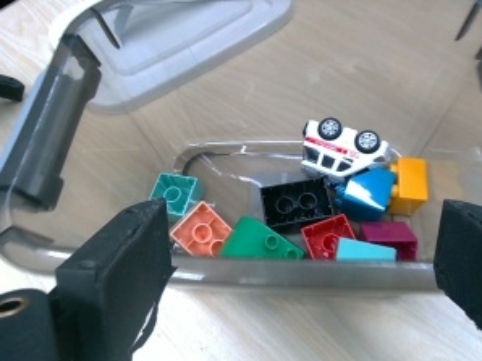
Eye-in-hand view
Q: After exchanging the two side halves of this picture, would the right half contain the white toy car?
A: no
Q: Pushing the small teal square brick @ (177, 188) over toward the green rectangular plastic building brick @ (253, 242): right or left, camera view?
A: right
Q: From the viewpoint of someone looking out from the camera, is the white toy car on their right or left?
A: right
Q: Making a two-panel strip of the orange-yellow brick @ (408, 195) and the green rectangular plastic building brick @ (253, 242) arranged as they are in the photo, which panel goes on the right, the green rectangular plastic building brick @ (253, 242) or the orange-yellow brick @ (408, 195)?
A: the orange-yellow brick
